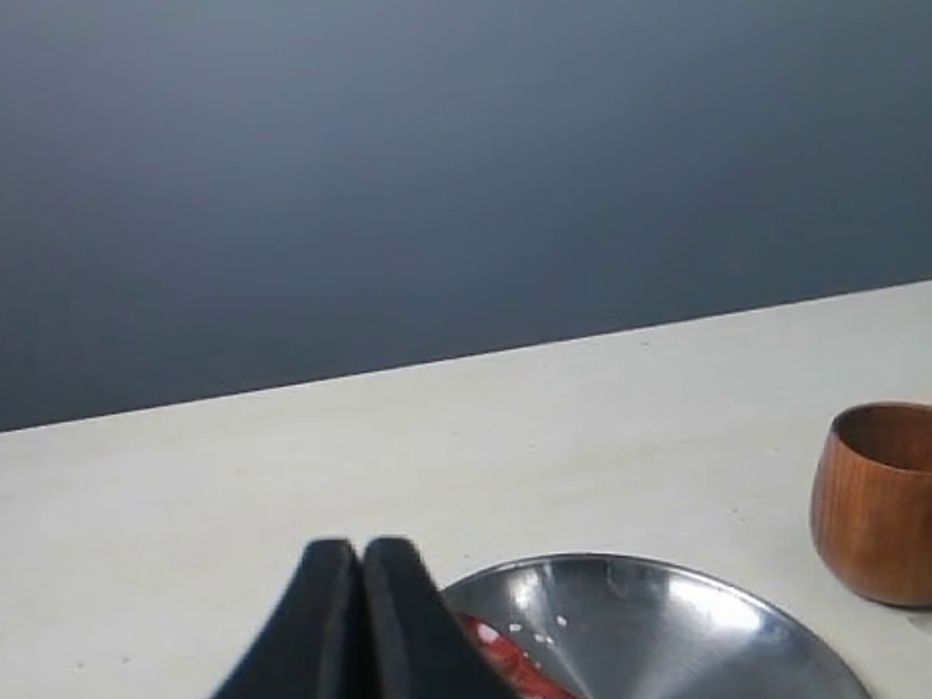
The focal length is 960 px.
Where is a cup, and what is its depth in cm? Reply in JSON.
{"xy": [899, 505], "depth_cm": 42.1}
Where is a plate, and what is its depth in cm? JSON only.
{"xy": [705, 645], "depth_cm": 43.4}
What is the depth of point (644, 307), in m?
1.06
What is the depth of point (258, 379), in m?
1.04
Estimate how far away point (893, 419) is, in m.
0.47
